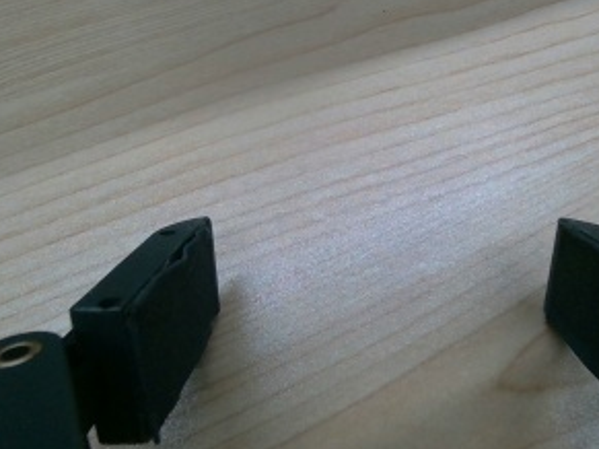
Does the spot at pixel [180, 83] sit beyond the 7.9 centimeters mark from the camera? Format: JSON Answer: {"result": true}
Does the spot at pixel [338, 93] sit beyond the 8 centimeters mark from the camera? Format: JSON Answer: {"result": true}
Does the spot at pixel [101, 375] sit beyond the 4 centimeters mark from the camera? Format: JSON Answer: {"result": true}
Does the spot at pixel [390, 260] sit beyond the 6 centimeters mark from the camera? Format: JSON Answer: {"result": true}
Does the spot at pixel [447, 136] sit beyond the 7 centimeters mark from the camera? Format: JSON Answer: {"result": true}
Does the spot at pixel [130, 60] sit beyond the 8.2 centimeters mark from the camera? Format: JSON Answer: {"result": true}
Less than 5 centimeters between the lens and the spot at pixel [402, 439]? Format: JSON Answer: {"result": false}
Give the 3D distance separating the spot at pixel [338, 93] and the spot at pixel [130, 60]. I need it in centimeters. Format: JSON Answer: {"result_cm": 6.8}
